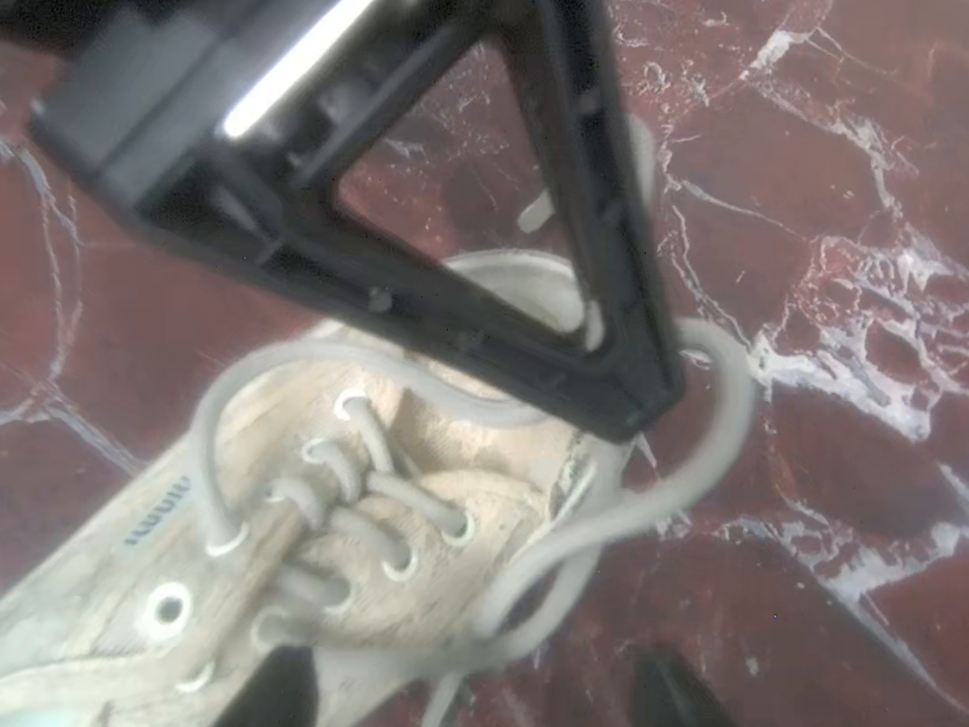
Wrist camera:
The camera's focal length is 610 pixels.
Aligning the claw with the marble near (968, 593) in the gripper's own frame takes 6.8 inches right and 3.3 inches down.
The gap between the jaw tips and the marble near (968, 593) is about 8.3 inches.
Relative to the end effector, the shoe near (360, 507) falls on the left.
